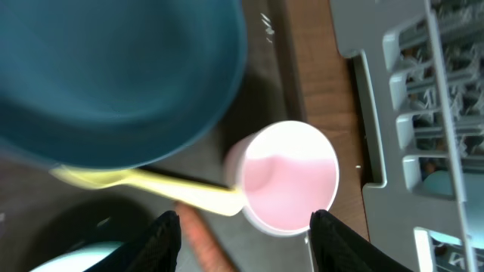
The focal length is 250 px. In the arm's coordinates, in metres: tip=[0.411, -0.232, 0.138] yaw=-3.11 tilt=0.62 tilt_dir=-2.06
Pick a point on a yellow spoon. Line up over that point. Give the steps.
Yellow spoon: pixel (222, 200)
Spot straight below the gripper: (193, 183)
Error right in the image ≈ 0.028 m
Error up in the image ≈ -0.016 m
Image right, in the arm's axes = (cos(yaw), sin(yaw)) = (cos(-3.11), sin(-3.11)) = (-1.000, -0.032)
Image up, in the arm's axes = (-sin(yaw), cos(yaw)) = (0.032, -1.000)
Move = error right × image right + error up × image up = 0.028 × (-1.000, -0.032) + (-0.016) × (0.032, -1.000) = (-0.029, 0.015) m
Goal = tip + move = (0.411, -0.232) + (-0.029, 0.015) = (0.382, -0.217) m
Distance to move = √((-0.029)² + 0.015²) = 0.033 m
Lined up before the move (within 0.02 m)? 0.033 ≥ 0.02, so no
